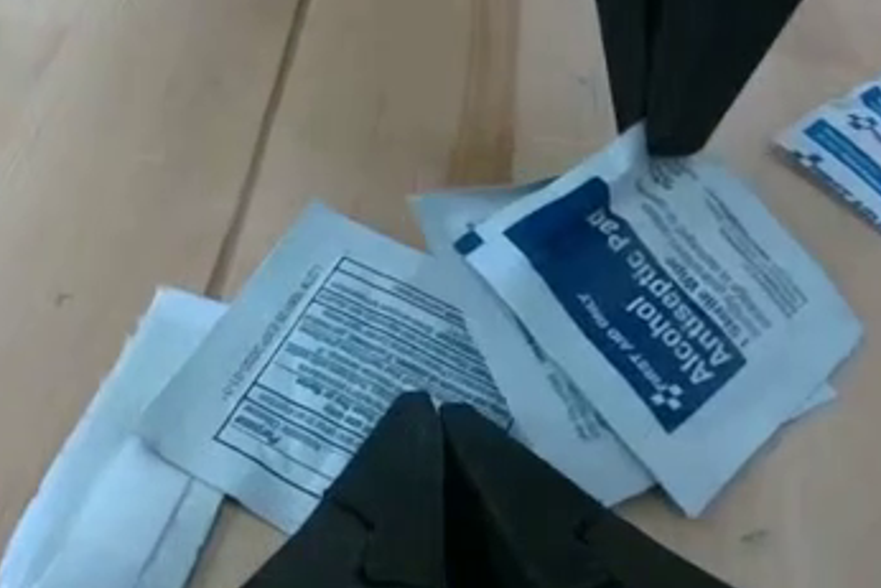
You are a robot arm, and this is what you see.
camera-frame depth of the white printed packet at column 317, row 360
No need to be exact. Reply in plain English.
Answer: That's 12 centimeters.
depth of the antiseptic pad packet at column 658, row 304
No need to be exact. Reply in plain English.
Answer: That's 12 centimeters.
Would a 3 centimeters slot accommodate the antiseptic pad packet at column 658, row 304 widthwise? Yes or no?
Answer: no
